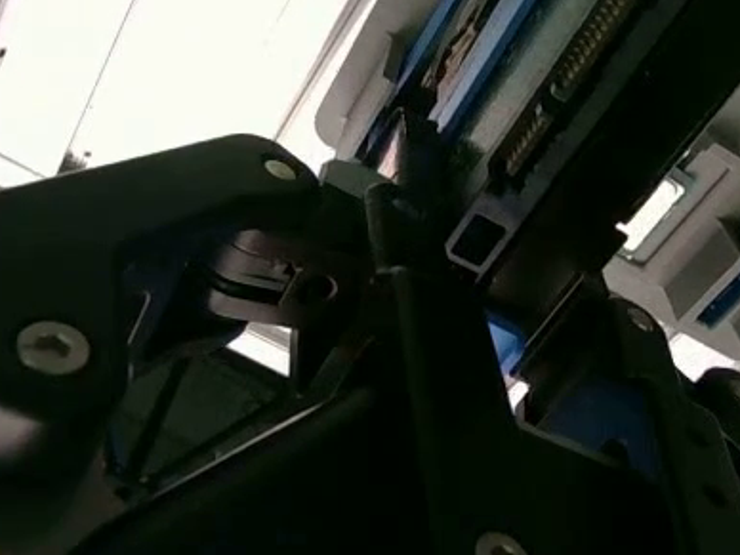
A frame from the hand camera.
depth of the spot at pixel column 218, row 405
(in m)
The z-distance from the camera to the spot at pixel column 218, row 405 is 1.406 metres.
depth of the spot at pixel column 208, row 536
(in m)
The z-distance from the camera to the spot at pixel column 208, row 536 is 0.065 metres.
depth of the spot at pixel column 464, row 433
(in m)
The z-distance from the camera to the spot at pixel column 464, row 433 is 0.076 metres.
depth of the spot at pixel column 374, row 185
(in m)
The z-distance from the camera to the spot at pixel column 374, row 185 is 0.119 metres.
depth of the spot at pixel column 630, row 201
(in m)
The z-distance from the camera to the spot at pixel column 630, row 201 is 0.114 metres.
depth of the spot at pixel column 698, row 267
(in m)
The z-distance from the camera to the spot at pixel column 698, row 267 is 0.275 metres.
